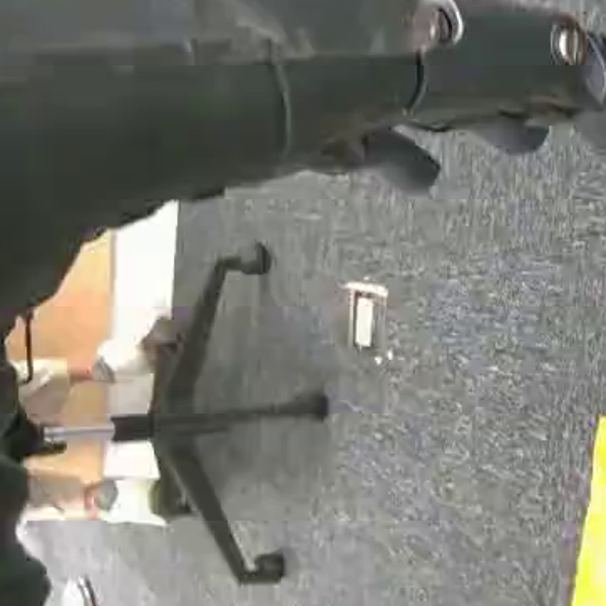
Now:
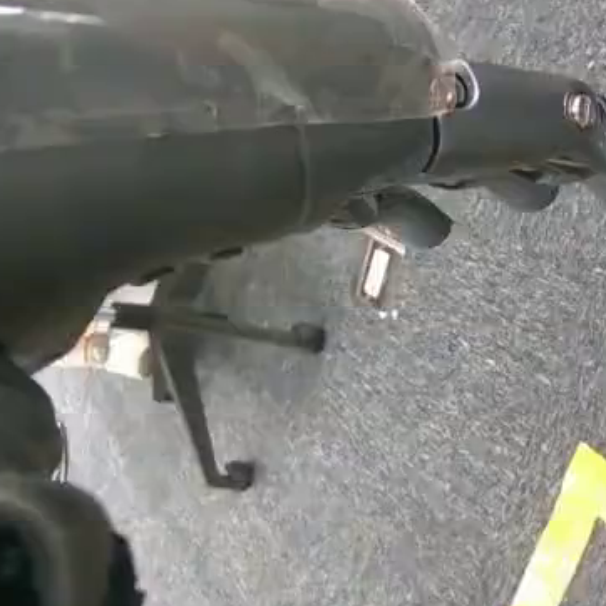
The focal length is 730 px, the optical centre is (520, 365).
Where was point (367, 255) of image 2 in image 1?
[351, 308]
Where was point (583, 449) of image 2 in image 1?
[604, 422]
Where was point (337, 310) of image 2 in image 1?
[333, 371]
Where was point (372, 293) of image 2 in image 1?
[364, 343]
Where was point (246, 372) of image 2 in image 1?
[257, 465]
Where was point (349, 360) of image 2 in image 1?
[355, 416]
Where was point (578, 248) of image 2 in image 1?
[552, 230]
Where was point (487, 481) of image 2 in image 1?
[517, 488]
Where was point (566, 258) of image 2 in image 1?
[543, 243]
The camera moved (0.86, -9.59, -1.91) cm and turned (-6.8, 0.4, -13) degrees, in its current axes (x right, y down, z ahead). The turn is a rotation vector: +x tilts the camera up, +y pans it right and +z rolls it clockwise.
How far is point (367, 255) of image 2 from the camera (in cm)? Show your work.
Match in image 1: (351, 308)
Lens distortion: small
Corrected for the turn = (351, 308) rotated by (6.8, -0.4, 13) degrees = (370, 182)
Shift in y = 182 − 255 = -73 px
Pixels from centre = 182 − 365 = -183 px
Depth = (focal length × move down − pixels from centre × move ahead) ÷ shift = (730 × (-9.59) − (-183) × (-1.91)) ÷ (-73) = (-7000.7 − 349.53) ÷ (-73) = -7350.23 ÷ (-73) = 100.7 cm
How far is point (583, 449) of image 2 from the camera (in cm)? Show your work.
Match in image 1: (604, 422)
Lens distortion: small
Corrected for the turn = (604, 422) rotated by (6.8, -0.4, 13) degrees = (593, 353)
Shift in y = 353 − 449 = -96 px
Pixels from centre = 353 − 365 = -12 px
Depth = (focal length × move down − pixels from centre × move ahead) ÷ shift = (730 × (-9.59) − (-12) × (-1.91)) ÷ (-96) = (-7000.7 − 22.92) ÷ (-96) = -7023.62 ÷ (-96) = 73.2 cm
